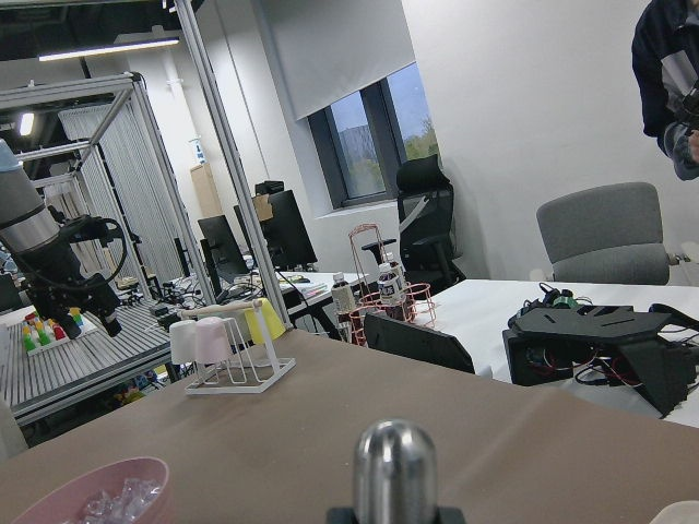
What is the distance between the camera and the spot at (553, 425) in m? around 0.6 m
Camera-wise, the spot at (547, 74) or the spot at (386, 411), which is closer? the spot at (386, 411)
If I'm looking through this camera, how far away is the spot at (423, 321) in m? around 1.5 m
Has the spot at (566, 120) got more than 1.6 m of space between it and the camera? yes
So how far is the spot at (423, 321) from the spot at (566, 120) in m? around 1.6 m
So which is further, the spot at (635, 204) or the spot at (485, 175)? the spot at (485, 175)
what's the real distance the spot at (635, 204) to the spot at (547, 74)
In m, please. around 0.9 m
